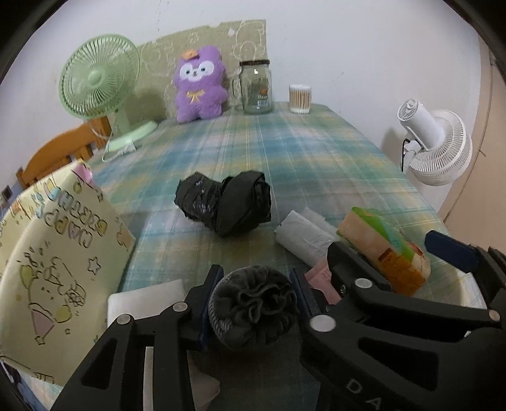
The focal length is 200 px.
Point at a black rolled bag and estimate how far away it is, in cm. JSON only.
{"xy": [227, 202], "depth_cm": 13.9}
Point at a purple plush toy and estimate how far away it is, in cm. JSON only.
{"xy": [199, 86], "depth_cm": 37.3}
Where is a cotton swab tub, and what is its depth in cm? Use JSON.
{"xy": [299, 99], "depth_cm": 39.3}
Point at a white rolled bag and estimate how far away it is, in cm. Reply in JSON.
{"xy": [303, 234], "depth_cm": 13.5}
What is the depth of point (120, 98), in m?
0.304
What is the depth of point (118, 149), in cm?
38.5
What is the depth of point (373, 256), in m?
0.104
